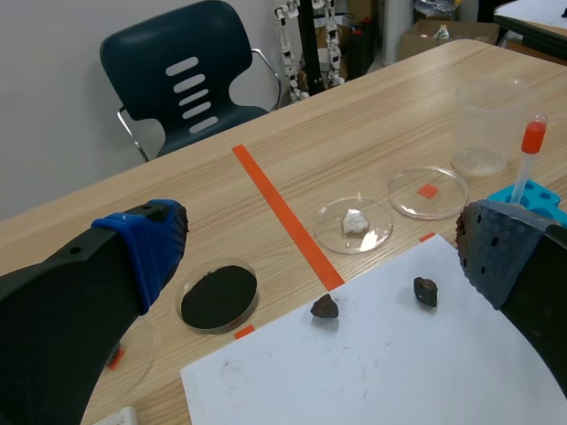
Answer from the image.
- Let me check the distance from the spot at [384, 196] to the spot at [442, 337]. Give it in centimetres.
- approximately 19.0 cm
- Judging from the image, how far is the spot at [243, 351] from the spot at [153, 147] in centimetres?
- approximately 109.1 cm
- Check whether the distance from the camera to the spot at [186, 32] exceeds 63 cm. Answer yes or no.
- yes
- How far from the camera would you say the spot at [243, 351] is in centimetres?
- approximately 33.1 cm
